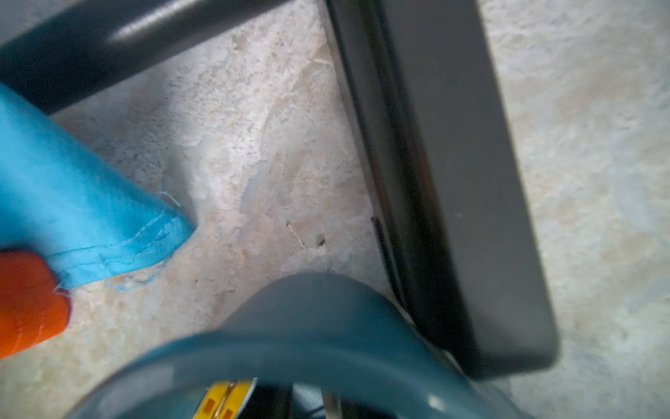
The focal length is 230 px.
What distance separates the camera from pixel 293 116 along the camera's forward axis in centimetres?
9.8

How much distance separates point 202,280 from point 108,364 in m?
0.067

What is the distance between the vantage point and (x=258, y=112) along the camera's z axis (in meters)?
0.100

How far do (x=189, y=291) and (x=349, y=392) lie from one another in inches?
3.94

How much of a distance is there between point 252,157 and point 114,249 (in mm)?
65

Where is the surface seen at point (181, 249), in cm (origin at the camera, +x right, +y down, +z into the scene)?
(-6.4, 1.7, 10.8)

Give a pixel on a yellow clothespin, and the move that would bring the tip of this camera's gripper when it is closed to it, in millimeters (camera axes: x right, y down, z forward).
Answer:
(224,399), offset (-37, 16, -7)

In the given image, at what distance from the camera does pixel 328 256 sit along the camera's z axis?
0.101m

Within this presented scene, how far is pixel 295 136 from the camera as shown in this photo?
3.90 inches

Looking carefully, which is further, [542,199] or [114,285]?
[114,285]

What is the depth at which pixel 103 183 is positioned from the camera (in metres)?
0.076

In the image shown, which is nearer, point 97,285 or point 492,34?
point 492,34

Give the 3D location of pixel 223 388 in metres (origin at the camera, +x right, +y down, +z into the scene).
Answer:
(-0.037, 0.063, 0.088)

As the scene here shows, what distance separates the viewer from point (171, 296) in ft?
0.362

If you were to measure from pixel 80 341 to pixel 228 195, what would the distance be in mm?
105

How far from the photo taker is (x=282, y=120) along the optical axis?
0.325 feet

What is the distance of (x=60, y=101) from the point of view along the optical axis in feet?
0.279
